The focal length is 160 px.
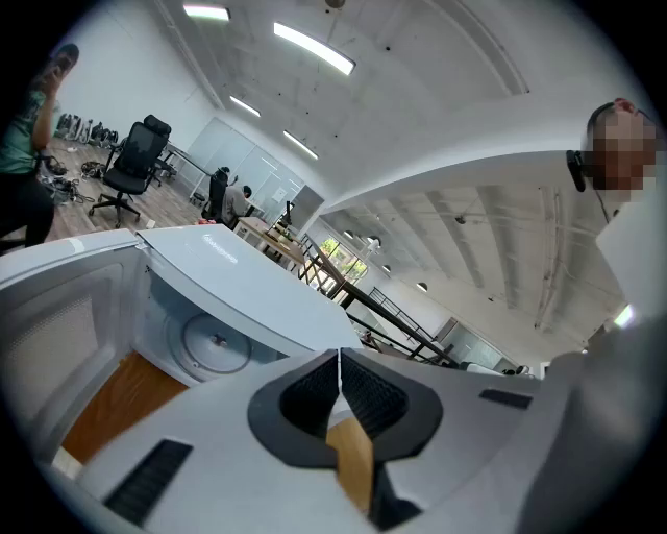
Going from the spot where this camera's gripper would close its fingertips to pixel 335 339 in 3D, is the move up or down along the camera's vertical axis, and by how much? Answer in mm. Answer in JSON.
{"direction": "down", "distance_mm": 78}

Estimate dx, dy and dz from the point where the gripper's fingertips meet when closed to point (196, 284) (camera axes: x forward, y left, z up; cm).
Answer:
(4.2, 17.4, 3.7)

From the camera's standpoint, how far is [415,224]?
4368mm

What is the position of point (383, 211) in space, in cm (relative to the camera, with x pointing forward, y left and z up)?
(494.0, -156.5, 195.9)

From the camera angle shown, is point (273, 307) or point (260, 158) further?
point (260, 158)

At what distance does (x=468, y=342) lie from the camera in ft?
14.20

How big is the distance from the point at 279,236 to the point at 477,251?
4424 mm

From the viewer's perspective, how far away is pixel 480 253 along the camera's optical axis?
305.7 centimetres

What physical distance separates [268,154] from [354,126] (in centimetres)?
284.9

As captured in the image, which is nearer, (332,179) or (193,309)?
(193,309)

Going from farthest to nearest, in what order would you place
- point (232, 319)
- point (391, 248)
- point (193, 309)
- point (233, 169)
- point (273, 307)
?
1. point (391, 248)
2. point (233, 169)
3. point (193, 309)
4. point (273, 307)
5. point (232, 319)

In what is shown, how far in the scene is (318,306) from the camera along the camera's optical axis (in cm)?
37.7

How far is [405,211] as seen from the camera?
14.013 ft

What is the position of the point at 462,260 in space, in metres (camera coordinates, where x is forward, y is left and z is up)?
(3.893, -3.695, 0.291)

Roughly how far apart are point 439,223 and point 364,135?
9.181ft

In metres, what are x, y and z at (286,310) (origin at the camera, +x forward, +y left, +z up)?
(0.255, 0.084, -0.068)

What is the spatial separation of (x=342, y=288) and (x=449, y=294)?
17.764 ft

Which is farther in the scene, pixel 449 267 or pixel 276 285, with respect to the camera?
pixel 449 267

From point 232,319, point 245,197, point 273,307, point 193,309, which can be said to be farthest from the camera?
point 245,197

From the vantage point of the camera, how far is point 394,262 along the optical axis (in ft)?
20.06

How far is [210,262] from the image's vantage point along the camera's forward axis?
0.657 ft

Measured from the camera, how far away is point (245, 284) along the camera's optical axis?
23.0cm

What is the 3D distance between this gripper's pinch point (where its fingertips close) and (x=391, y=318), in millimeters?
1583

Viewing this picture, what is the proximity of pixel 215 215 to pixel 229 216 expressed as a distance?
0.23 metres

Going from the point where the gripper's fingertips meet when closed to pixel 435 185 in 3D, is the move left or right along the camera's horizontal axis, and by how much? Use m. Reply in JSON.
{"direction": "right", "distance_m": 0.838}

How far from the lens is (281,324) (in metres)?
0.21

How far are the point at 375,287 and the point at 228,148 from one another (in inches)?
279.09
